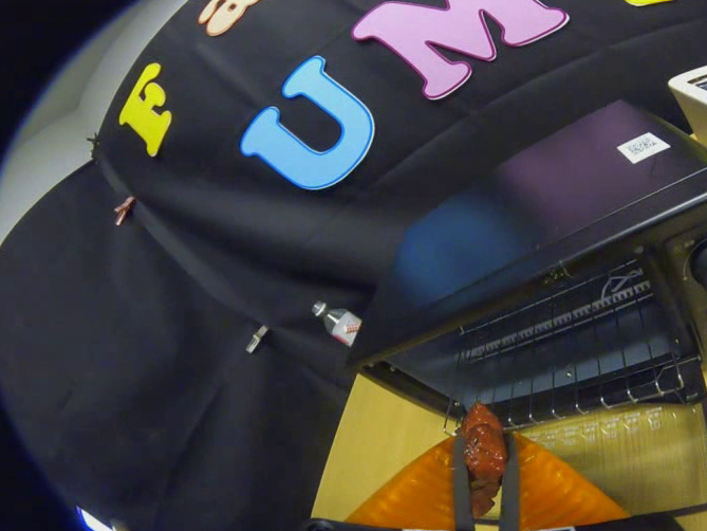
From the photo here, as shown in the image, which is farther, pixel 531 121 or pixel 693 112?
pixel 531 121

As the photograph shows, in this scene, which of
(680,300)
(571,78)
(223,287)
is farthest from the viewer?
(223,287)

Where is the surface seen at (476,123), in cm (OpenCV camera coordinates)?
(22.3, -34.2, 62.8)

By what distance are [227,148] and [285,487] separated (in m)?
1.245

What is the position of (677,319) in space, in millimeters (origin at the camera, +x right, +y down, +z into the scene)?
(199, 36, 144)

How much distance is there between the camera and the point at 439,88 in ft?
2.014

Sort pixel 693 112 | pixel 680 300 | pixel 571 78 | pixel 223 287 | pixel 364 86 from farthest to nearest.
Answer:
pixel 223 287 > pixel 364 86 > pixel 571 78 > pixel 693 112 > pixel 680 300

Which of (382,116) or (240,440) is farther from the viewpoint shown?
(240,440)

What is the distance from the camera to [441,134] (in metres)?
0.676

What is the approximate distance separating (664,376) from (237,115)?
1.040 meters

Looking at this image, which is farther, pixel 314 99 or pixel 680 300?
pixel 314 99

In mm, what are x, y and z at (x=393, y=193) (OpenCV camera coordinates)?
(87, -196, 806)

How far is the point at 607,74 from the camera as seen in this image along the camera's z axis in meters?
0.438

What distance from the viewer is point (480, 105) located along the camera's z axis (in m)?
0.601

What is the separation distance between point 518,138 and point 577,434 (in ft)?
2.054

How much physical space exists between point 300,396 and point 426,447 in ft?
2.725

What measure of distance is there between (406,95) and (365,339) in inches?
23.31

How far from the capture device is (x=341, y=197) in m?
0.868

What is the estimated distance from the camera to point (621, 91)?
442 millimetres

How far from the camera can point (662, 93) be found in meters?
0.396

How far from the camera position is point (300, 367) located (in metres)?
1.209

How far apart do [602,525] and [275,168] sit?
3.148 feet

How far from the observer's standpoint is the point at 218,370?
3.781 feet
